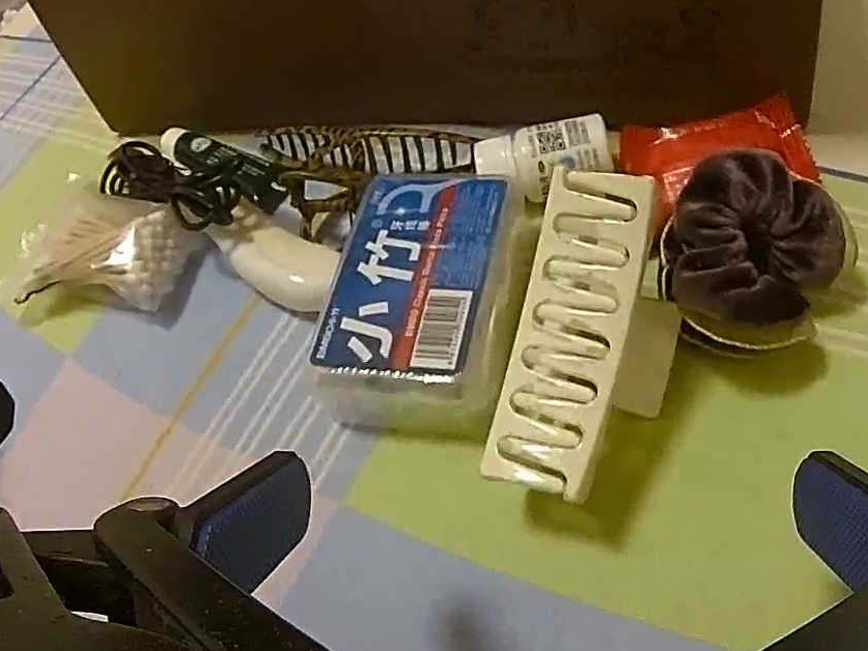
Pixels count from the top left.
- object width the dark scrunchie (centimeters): 5
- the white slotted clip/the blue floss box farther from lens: blue floss box
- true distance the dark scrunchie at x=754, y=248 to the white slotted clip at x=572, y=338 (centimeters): 7
